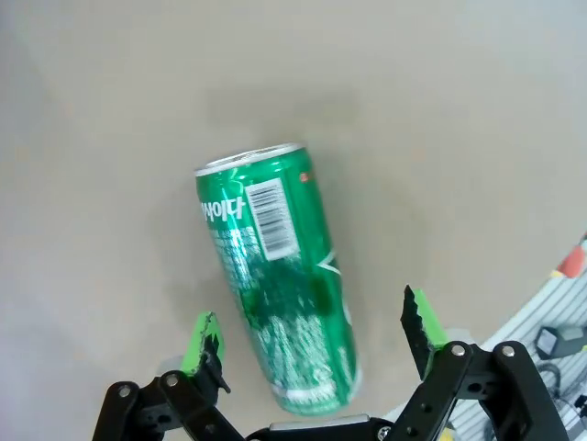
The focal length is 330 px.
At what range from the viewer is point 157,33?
147 millimetres

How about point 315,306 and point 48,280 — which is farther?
point 48,280

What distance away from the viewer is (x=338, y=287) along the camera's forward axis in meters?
0.147

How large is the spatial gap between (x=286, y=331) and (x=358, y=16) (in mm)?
166

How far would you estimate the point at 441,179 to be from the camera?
18.3 cm

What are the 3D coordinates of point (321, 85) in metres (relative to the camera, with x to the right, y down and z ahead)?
(0.014, -0.073, 0.164)

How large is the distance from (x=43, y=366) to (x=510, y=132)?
1.213ft

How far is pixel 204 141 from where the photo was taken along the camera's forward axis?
16.4 cm

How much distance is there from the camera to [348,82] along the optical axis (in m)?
0.165

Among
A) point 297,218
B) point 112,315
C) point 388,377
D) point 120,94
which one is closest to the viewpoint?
point 297,218

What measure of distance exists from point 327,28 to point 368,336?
0.606ft

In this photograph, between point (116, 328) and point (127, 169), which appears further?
point (116, 328)

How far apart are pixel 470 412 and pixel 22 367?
1.927ft

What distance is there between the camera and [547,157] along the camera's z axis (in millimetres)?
189

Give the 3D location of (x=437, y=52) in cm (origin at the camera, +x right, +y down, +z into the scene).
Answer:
(8.4, -10.2, 16.5)

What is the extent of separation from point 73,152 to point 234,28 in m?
0.111

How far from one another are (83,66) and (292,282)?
0.162 metres

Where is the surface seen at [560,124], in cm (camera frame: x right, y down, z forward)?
(20.0, -7.6, 18.5)

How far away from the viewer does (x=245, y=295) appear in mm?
137

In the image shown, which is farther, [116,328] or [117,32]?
[116,328]

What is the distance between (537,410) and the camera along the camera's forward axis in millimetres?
64

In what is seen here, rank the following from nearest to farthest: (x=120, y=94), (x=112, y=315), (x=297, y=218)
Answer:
(x=297, y=218) → (x=120, y=94) → (x=112, y=315)

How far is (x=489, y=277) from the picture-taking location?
0.204m
